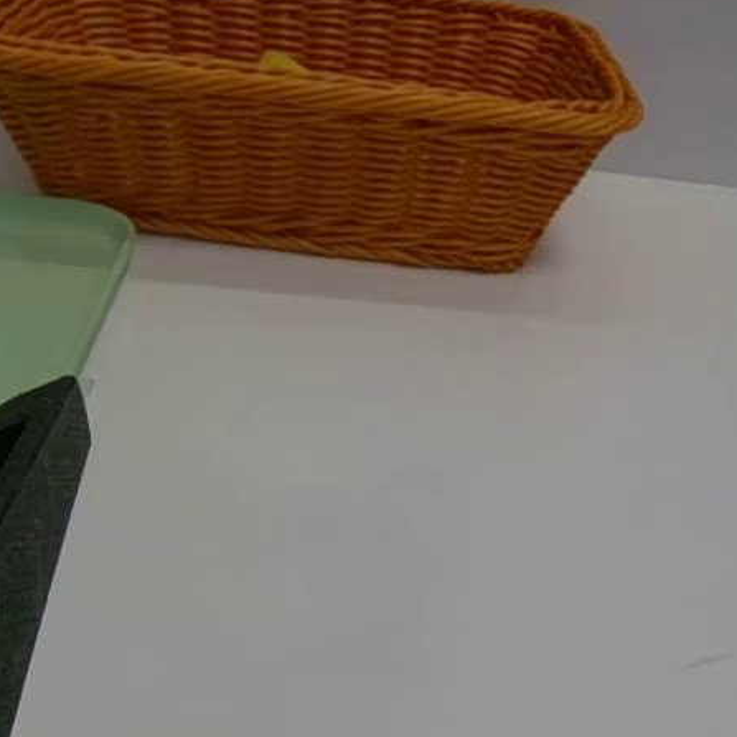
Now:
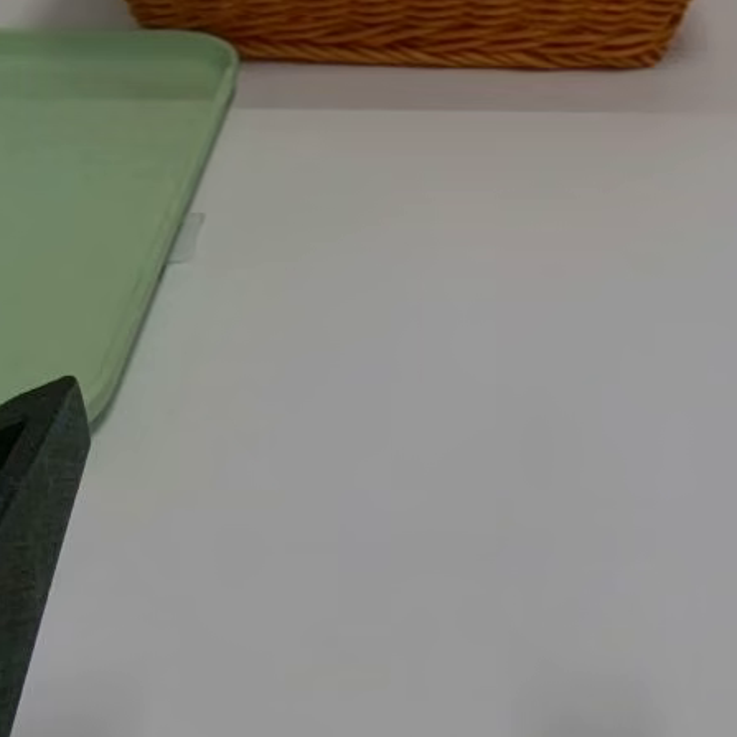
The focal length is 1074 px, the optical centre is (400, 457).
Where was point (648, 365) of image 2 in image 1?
[503, 550]
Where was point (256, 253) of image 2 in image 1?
[142, 420]
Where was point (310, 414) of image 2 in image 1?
[187, 581]
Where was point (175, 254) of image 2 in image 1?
hidden
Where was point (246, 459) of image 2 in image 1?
[123, 622]
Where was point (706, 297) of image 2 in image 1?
[556, 490]
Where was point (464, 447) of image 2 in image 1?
[331, 620]
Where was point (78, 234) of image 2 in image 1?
out of view
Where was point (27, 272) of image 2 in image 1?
out of view
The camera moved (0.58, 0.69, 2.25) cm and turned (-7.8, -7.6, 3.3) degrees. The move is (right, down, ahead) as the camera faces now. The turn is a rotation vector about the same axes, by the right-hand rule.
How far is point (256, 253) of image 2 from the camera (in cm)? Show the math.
Same point in image 1: (142, 420)
Lens distortion: small
Without the rotation = (142, 420) rotated by (7.8, 7.6, -3.3) degrees = (281, 285)
Shift in y = 285 − 253 = 32 px
Pixels from centre = 285 − 457 = -172 px
Depth = (focal length × move down − pixels from centre × move ahead) ÷ shift = (1074 × 0.69 − (-172) × 2.25) ÷ 32 = (741.06 − (-387)) ÷ 32 = 1128.06 ÷ 32 = 35.3 cm
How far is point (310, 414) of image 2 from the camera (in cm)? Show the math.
Same point in image 1: (187, 581)
Lens distortion: small
Without the rotation = (187, 581) rotated by (7.8, 7.6, -3.3) degrees = (336, 441)
Shift in y = 441 − 414 = 27 px
Pixels from centre = 441 − 457 = -16 px
Depth = (focal length × move down − pixels from centre × move ahead) ÷ shift = (1074 × 0.69 − (-16) × 2.25) ÷ 27 = (741.06 − (-36)) ÷ 27 = 777.06 ÷ 27 = 28.8 cm
